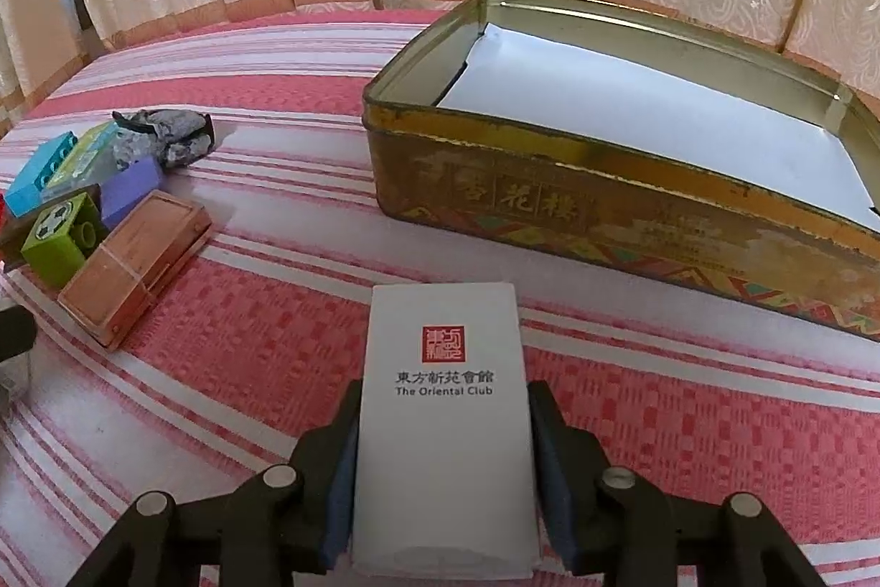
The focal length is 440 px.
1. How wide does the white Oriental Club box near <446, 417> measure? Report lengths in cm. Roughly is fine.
4 cm
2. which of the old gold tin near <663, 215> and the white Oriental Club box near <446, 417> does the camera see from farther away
the old gold tin
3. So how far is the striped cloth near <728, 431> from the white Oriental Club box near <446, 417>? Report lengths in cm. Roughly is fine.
10 cm
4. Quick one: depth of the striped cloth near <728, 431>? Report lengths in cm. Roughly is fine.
12 cm
